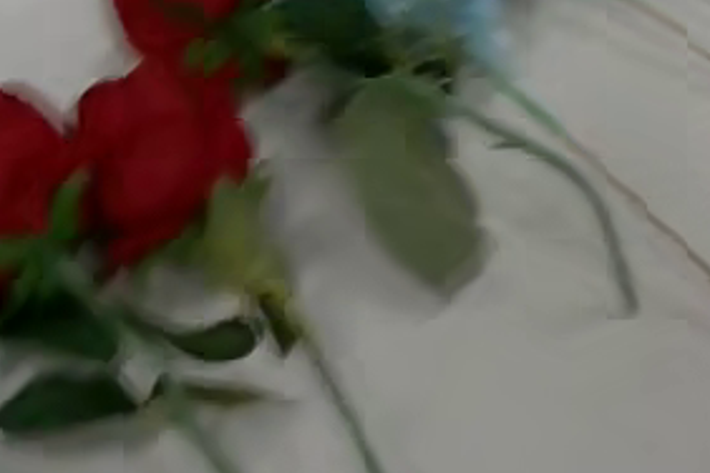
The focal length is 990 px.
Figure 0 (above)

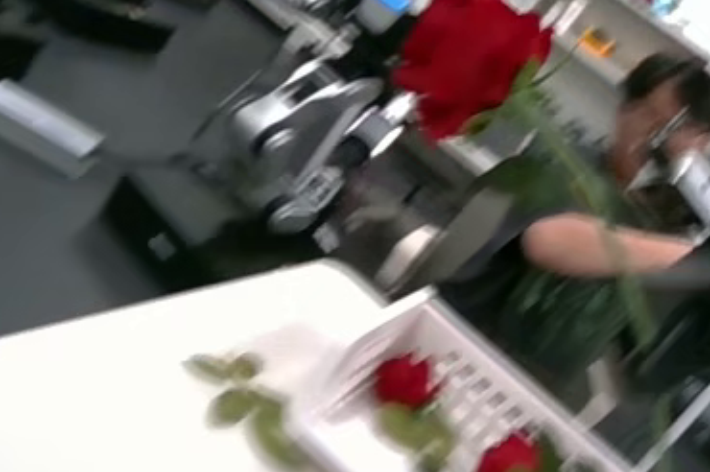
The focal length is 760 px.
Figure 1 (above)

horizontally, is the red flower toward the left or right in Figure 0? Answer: left
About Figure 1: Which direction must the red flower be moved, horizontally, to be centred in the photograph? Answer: left
